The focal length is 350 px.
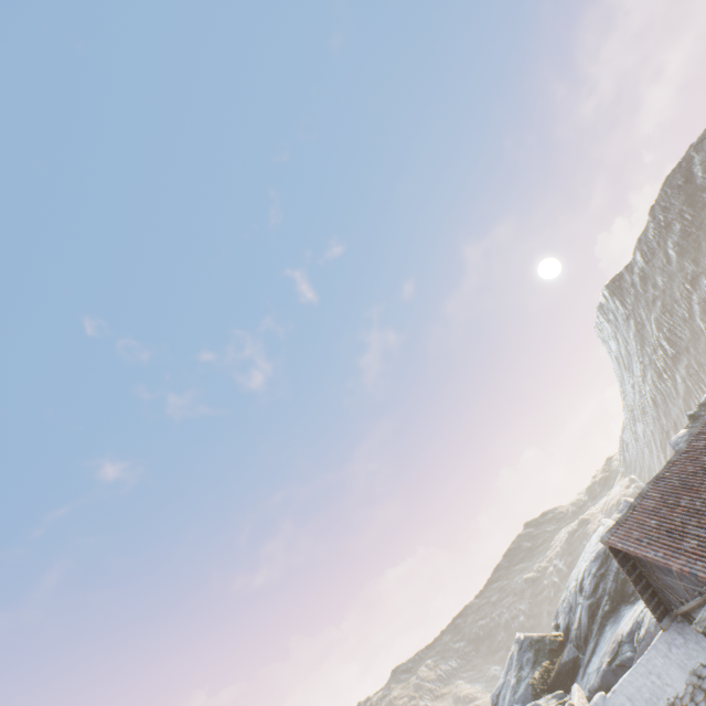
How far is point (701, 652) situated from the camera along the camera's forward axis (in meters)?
13.5

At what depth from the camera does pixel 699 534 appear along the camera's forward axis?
38.9 feet

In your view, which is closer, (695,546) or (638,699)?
(695,546)

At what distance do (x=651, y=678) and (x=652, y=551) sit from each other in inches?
226

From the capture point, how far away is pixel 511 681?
25.5 meters

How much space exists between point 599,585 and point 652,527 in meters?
18.3

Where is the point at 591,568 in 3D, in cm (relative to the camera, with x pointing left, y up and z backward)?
(-1883, -1700, -2783)

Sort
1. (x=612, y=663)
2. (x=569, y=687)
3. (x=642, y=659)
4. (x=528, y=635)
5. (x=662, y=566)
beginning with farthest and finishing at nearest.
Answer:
(x=528, y=635), (x=569, y=687), (x=612, y=663), (x=642, y=659), (x=662, y=566)

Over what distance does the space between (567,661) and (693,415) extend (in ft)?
69.4

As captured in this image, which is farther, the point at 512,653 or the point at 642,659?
the point at 512,653

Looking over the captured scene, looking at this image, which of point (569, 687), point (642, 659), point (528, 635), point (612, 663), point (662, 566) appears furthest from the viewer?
point (528, 635)

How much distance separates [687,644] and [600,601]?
14290 millimetres

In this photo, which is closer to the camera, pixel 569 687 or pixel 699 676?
pixel 699 676

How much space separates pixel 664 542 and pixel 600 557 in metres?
19.6

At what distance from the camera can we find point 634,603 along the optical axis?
901 inches

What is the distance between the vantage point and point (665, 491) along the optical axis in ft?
46.3

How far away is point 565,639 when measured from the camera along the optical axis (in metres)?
27.7

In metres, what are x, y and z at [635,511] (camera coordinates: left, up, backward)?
(-11.37, -6.36, -14.18)

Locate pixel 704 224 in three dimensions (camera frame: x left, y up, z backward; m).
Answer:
(-78.69, 28.78, -79.06)

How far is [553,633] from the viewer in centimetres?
2814

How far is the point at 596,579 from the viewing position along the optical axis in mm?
26531

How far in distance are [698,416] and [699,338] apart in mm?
70712

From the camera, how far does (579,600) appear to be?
2756cm
